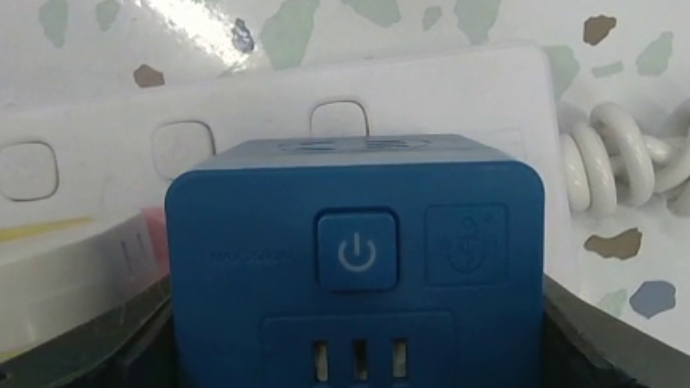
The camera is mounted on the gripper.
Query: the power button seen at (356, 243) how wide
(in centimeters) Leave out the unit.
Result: 1.2
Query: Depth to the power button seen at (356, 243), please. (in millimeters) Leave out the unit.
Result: 96
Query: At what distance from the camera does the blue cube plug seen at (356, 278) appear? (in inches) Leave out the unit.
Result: 3.8
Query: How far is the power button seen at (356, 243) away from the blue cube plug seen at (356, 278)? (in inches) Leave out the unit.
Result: 0.2
